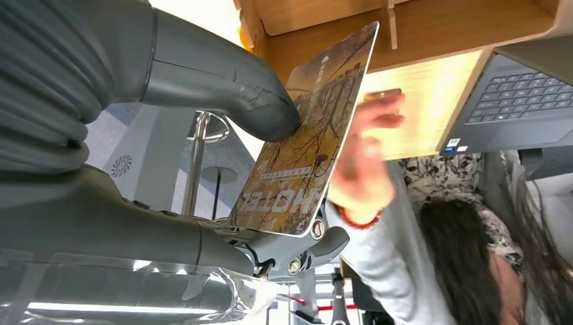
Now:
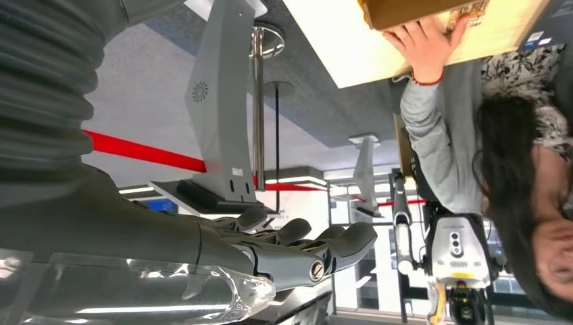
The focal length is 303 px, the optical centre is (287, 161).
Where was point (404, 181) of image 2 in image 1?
[343, 283]
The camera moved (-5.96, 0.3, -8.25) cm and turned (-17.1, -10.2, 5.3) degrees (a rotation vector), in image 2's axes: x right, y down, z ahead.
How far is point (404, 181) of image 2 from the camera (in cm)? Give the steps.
Match in image 1: (343, 283)
Lens distortion: small
Without the rotation = (343, 283) rotated by (17.1, 10.2, -5.3) degrees = (402, 182)
Shift in x = 402 - 404 = -2 px, too small to triangulate
Estimated depth: about 239.2 cm
